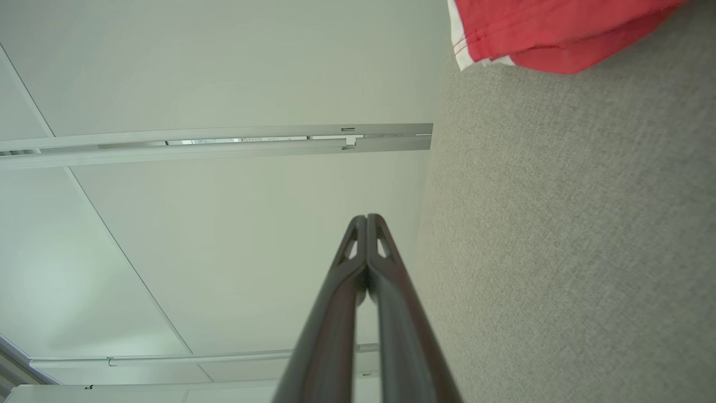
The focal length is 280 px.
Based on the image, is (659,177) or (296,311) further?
(296,311)

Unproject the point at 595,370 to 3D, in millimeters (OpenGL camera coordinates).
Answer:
(126, -90, -142)

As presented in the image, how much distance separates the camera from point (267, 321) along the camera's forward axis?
3.604 feet

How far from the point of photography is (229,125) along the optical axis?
0.687 m

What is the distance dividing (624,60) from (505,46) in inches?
2.19

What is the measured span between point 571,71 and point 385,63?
579 millimetres

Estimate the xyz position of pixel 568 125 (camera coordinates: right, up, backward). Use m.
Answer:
(0.118, 0.043, -0.152)

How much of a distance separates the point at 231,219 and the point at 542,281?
0.819 metres

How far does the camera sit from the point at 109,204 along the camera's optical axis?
76.5 centimetres

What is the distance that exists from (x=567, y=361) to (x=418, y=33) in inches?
25.56

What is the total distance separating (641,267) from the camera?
0.118 m

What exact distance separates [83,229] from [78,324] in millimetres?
536

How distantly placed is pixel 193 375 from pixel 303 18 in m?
1.513

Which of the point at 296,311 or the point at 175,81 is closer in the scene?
the point at 175,81

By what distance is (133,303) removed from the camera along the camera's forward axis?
0.978 m

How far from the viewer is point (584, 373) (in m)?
0.148

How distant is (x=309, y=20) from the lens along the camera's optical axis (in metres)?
0.580

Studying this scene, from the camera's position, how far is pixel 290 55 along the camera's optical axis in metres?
0.615

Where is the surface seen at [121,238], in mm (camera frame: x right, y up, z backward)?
(-733, -115, -831)

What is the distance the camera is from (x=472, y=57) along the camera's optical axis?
186 millimetres

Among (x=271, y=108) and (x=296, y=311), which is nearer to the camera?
(x=271, y=108)

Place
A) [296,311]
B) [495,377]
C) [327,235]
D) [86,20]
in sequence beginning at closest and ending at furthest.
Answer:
[495,377] → [86,20] → [327,235] → [296,311]

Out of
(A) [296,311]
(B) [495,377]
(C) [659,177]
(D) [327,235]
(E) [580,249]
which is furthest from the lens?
(A) [296,311]
